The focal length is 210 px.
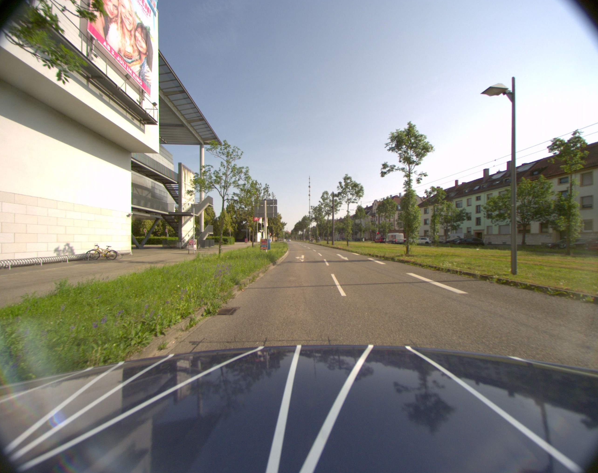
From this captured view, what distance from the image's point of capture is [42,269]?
995 cm

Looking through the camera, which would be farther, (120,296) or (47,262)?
(47,262)

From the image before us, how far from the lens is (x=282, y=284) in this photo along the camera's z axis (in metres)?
7.63

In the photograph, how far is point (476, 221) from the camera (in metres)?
43.9

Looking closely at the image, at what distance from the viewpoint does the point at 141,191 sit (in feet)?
79.9

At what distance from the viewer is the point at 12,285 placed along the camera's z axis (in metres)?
7.01

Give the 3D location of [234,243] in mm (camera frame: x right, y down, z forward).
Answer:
(-12818, 1450, 42126)

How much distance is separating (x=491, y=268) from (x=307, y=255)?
12.5 meters

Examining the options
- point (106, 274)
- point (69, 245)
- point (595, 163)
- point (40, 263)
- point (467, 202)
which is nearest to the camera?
point (106, 274)

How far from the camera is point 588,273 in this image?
25.7ft

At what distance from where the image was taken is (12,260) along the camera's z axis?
985 centimetres

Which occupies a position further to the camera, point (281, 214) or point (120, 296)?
point (281, 214)

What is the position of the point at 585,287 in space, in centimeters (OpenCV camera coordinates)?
(774, 137, 569)

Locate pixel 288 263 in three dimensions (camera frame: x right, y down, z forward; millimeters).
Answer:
(-623, 1734, 13488)

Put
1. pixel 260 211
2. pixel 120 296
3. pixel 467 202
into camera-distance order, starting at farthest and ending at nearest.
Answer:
pixel 467 202 > pixel 260 211 > pixel 120 296

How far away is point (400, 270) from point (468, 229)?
48612 mm

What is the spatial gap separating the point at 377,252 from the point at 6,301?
738 inches

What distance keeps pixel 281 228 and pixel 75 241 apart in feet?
185

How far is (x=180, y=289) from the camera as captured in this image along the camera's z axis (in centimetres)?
567

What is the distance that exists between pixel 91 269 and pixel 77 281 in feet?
10.6

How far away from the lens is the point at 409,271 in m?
9.42

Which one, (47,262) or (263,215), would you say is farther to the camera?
(263,215)

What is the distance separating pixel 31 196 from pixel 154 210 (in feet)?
36.1
